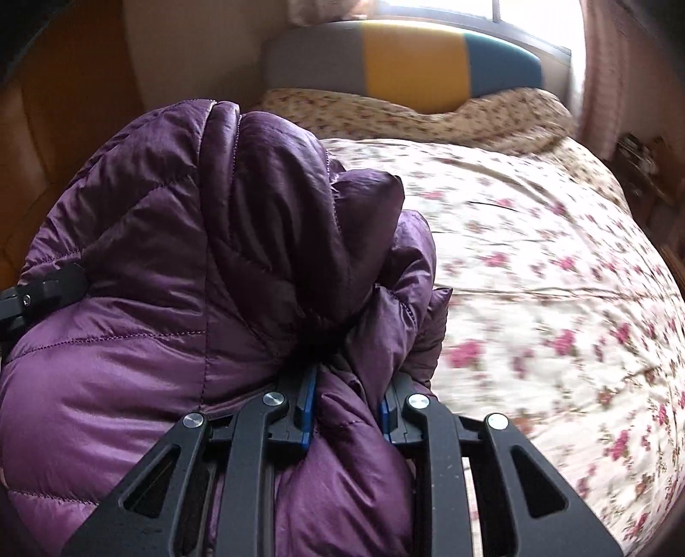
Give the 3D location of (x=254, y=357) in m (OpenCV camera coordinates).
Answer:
(-0.031, 0.026, 0.090)

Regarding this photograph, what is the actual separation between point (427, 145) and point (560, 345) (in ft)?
1.902

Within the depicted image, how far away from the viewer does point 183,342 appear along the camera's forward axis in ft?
0.273

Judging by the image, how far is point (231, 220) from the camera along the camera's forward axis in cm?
8.8

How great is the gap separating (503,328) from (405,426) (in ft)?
0.525

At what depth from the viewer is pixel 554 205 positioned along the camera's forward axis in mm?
280

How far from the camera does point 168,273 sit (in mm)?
88

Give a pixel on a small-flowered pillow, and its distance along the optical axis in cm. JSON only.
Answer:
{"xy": [407, 116], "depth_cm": 72.8}

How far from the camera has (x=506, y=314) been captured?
19.1 centimetres

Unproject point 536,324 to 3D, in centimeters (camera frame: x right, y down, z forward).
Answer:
(17.0, 3.4, 18.0)

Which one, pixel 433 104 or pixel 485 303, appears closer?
pixel 485 303

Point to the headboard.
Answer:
(410, 60)

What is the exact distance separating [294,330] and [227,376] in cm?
3.1

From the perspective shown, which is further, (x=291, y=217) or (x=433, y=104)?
(x=433, y=104)

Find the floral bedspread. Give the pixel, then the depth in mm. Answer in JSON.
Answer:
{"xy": [534, 279], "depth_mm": 210}

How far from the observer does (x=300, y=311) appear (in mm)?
95

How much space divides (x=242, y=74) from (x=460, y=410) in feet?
4.977

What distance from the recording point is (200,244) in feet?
0.291

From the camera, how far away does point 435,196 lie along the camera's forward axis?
0.302m

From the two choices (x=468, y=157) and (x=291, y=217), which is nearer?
(x=291, y=217)
